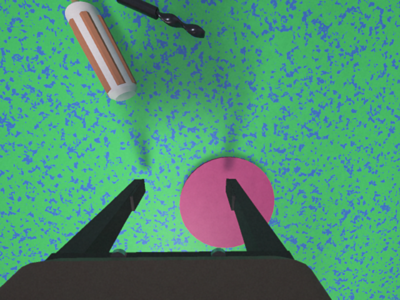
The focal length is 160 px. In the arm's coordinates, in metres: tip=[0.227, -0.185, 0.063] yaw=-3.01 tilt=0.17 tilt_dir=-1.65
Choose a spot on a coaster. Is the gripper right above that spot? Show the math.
Coaster: at (212, 202)
Where the gripper would land: (186, 178)
Error right in the picture ~ 0.024 m
Error up in the picture ~ -0.022 m
Picture right, in the arm's axes = (cos(yaw), sin(yaw)) = (cos(-3.01), sin(-3.01)) = (-0.991, -0.131)
Picture up, in the arm's axes = (-sin(yaw), cos(yaw)) = (0.131, -0.991)
Move = error right * picture right + error up * picture up = 0.024 * (-0.991, -0.131) + (-0.022) * (0.131, -0.991) = (-0.027, 0.019) m
New position = tip + move = (0.227, -0.185) + (-0.027, 0.019) = (0.200, -0.166) m
Distance to move = sqrt((-0.027)**2 + 0.019**2) = 0.033 m
Lined up (within 0.02 m)? 0.033 >= 0.02, so no
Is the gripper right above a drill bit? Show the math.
Drill bit: at (163, 17)
Where the gripper would land: (186, 178)
Error right in the picture ~ -0.015 m
Error up in the picture ~ 0.130 m
Picture right, in the arm's axes = (cos(yaw), sin(yaw)) = (cos(-3.01), sin(-3.01)) = (-0.991, -0.131)
Picture up, in the arm's axes = (-sin(yaw), cos(yaw)) = (0.131, -0.991)
Move = error right * picture right + error up * picture up = -0.015 * (-0.991, -0.131) + 0.130 * (0.131, -0.991) = (0.032, -0.127) m
New position = tip + move = (0.227, -0.185) + (0.032, -0.127) = (0.259, -0.312) m
Distance to move = sqrt(0.032**2 + (-0.127)**2) = 0.131 m
Lined up (within 0.02 m)? 0.131 >= 0.02, so no
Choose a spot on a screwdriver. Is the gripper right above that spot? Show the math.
Screwdriver: at (101, 50)
Where the gripper would land: (186, 178)
Error right in the picture ~ -0.055 m
Error up in the picture ~ 0.097 m
Picture right, in the arm's axes = (cos(yaw), sin(yaw)) = (cos(-3.01), sin(-3.01)) = (-0.991, -0.131)
Picture up, in the arm's axes = (-sin(yaw), cos(yaw)) = (0.131, -0.991)
Move = error right * picture right + error up * picture up = -0.055 * (-0.991, -0.131) + 0.097 * (0.131, -0.991) = (0.067, -0.089) m
New position = tip + move = (0.227, -0.185) + (0.067, -0.089) = (0.294, -0.274) m
Distance to move = sqrt(0.067**2 + (-0.089)**2) = 0.111 m
Lined up (within 0.02 m)? 0.111 >= 0.02, so no
